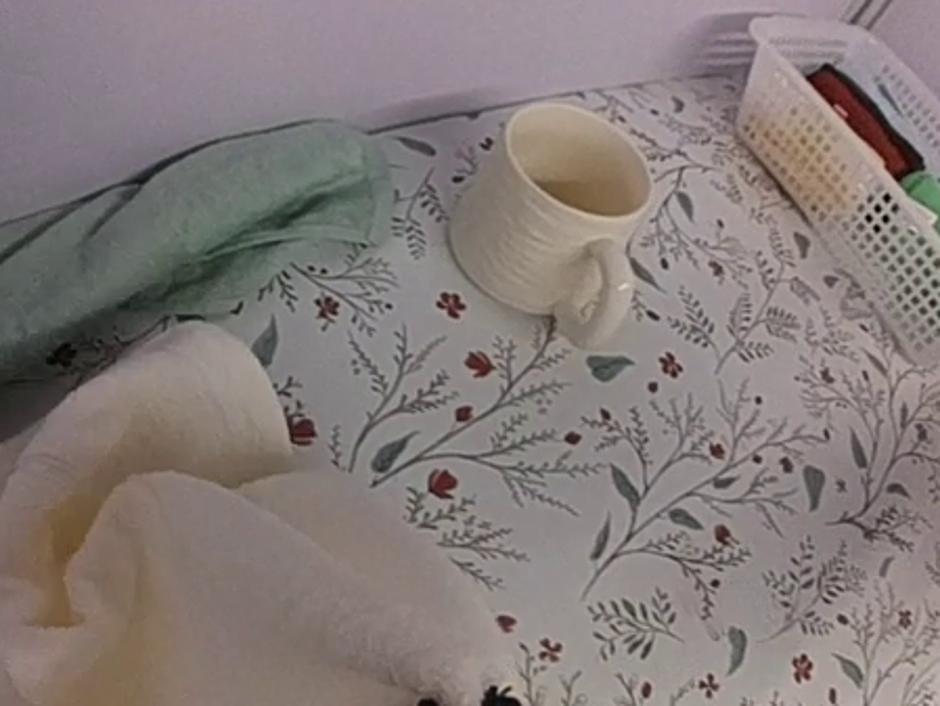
Width across the mug located at column 549, row 212, please. Probably around 3.6in.
Seen from the camera, which is farther off, the white basket located at column 880, row 233 or the mug located at column 549, row 212? The white basket, it's more distant.
